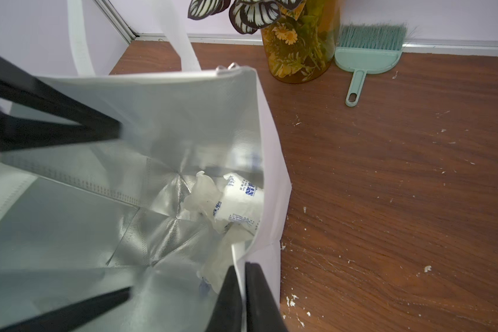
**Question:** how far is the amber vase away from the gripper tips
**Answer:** 37.9 cm

